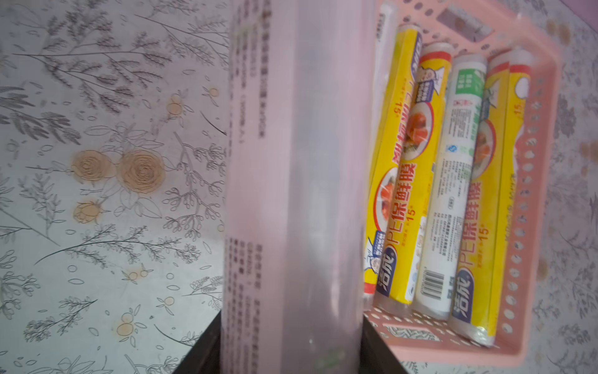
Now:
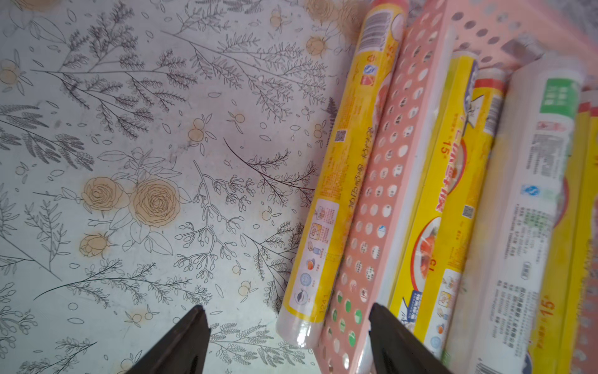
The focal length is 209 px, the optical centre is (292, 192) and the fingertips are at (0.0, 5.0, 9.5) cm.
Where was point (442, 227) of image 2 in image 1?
[398, 176]
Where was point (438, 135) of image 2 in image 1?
[391, 97]
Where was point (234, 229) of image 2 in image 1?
[216, 192]
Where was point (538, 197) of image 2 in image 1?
[457, 152]
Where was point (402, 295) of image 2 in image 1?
[367, 236]
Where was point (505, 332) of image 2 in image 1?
[439, 246]
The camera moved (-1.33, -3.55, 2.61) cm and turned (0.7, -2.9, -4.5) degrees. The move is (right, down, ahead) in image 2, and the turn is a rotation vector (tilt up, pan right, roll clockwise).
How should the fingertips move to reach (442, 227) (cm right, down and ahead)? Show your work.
Same point in image 1: (398, 176)
Lens distortion: small, but non-square pixels can throw off triangulation
Depth by eye ≈ 20.5 cm
Right of the camera ≈ 14.8 cm
Down from the camera ≈ 3.2 cm
Offset = (right, down, depth) - fingertips = (14.8, 3.2, 20.5) - (0.0, 5.0, 9.5) = (14.8, -1.8, 11.0) cm
Between the fingers? no
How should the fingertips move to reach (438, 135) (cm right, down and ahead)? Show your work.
Same point in image 1: (391, 97)
Lens distortion: small, but non-square pixels can throw off triangulation
Depth by eye ≈ 20.3 cm
Right of the camera ≈ 14.3 cm
Down from the camera ≈ -5.2 cm
Offset = (right, down, depth) - fingertips = (14.3, -5.2, 20.3) - (0.0, 5.0, 9.5) = (14.3, -10.2, 10.8) cm
Between the fingers? no
